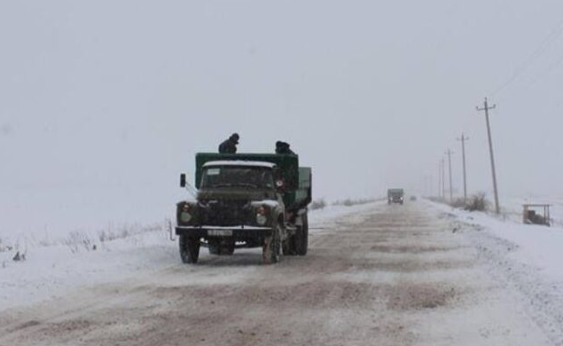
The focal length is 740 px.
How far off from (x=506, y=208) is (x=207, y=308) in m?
63.8

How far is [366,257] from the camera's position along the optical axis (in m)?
17.6

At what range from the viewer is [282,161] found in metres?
18.9

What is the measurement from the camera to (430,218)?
41977mm

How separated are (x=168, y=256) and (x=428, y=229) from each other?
15.4 metres

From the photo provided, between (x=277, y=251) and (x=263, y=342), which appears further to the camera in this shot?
(x=277, y=251)

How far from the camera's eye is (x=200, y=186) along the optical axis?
17.4 metres

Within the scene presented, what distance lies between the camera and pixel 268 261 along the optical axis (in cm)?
1647

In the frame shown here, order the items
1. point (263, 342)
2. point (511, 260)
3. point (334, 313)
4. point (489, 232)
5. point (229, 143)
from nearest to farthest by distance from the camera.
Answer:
1. point (263, 342)
2. point (334, 313)
3. point (511, 260)
4. point (229, 143)
5. point (489, 232)

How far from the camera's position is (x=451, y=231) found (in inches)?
1139

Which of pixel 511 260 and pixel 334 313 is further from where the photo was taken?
pixel 511 260

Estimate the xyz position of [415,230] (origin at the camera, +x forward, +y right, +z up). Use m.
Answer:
(29.70, 5.39, -2.30)

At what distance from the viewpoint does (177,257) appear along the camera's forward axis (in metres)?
17.7

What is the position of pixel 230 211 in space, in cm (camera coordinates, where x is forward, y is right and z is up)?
(1637, -113, -85)

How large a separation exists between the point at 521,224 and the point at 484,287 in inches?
980

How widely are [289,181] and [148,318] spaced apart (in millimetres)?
9891

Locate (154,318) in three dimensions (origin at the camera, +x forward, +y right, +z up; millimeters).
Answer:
(9339, -1570, -1807)

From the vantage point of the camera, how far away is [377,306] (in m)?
10.2

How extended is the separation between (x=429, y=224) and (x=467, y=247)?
15.1 meters

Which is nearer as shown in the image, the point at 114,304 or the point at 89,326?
the point at 89,326

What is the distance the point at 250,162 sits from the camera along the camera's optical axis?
57.8 feet

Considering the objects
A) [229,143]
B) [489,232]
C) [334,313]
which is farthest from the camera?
[489,232]

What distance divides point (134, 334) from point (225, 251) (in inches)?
387
